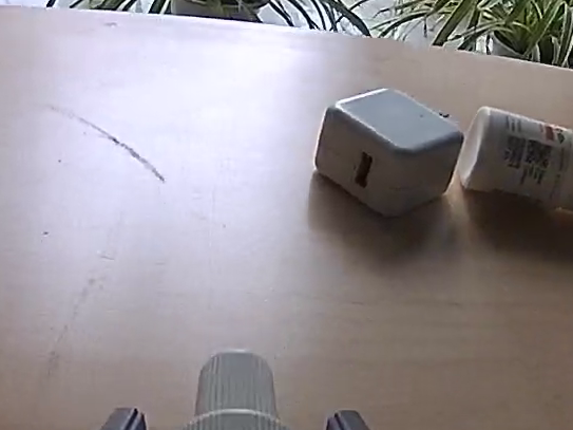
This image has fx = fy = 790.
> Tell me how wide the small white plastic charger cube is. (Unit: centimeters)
5.1 centimetres.
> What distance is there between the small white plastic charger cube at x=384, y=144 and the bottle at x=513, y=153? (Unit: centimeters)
5.4 centimetres.
